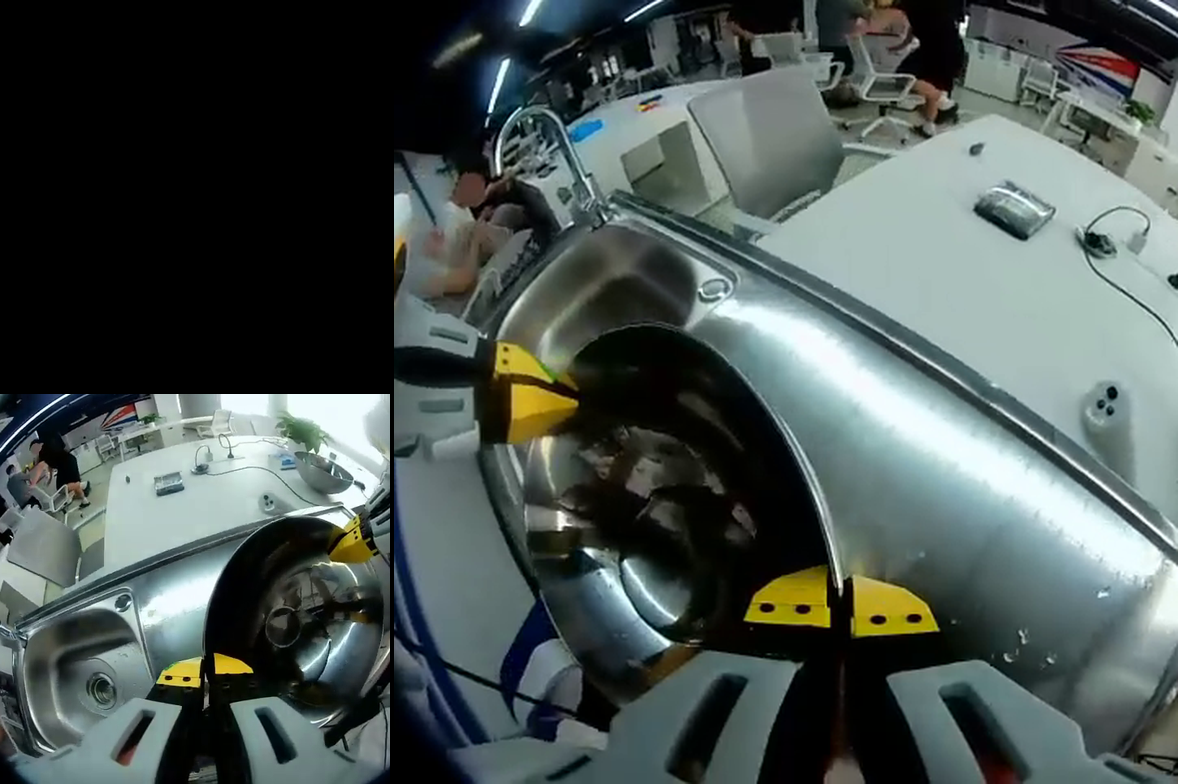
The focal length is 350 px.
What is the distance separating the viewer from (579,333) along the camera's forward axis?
1.954 ft

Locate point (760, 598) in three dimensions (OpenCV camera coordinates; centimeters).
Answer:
(-0.9, 5.5, 8.2)

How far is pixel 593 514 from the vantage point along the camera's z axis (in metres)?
0.171

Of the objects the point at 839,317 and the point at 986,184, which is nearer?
the point at 839,317

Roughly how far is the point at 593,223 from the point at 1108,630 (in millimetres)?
930

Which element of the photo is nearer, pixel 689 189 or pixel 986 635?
pixel 986 635

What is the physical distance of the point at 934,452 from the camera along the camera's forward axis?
0.261 m

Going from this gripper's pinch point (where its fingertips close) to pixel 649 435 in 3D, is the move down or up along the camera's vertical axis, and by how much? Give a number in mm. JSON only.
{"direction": "up", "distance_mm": 38}

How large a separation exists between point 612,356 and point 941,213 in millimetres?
532

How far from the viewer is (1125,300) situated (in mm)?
345

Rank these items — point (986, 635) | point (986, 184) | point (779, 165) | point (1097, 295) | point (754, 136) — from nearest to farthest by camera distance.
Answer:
point (986, 635) → point (1097, 295) → point (986, 184) → point (754, 136) → point (779, 165)

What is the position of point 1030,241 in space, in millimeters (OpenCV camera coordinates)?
(384, -257, 421)

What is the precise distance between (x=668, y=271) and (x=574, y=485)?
399mm

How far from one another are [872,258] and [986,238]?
0.645 feet

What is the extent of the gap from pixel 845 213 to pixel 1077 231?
445 millimetres

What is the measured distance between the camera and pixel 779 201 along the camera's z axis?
94.8 cm

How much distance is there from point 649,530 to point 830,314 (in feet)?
0.851

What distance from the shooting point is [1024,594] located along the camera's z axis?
0.191m

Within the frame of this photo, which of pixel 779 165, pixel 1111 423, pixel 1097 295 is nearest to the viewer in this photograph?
pixel 1111 423

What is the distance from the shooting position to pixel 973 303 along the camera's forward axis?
0.374 metres

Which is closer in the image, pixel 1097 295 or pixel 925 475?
pixel 925 475

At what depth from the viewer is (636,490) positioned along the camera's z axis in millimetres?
177

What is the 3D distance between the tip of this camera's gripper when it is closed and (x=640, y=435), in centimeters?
13.1

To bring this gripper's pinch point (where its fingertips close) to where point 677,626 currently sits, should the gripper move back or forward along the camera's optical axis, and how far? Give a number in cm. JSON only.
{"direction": "forward", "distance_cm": 2.0}

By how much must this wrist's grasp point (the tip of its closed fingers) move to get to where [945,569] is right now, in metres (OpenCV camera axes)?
(0.081, 0.076, 0.095)

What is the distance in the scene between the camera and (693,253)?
1.408ft

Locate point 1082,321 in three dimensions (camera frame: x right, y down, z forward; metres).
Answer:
(0.402, -0.106, 0.341)
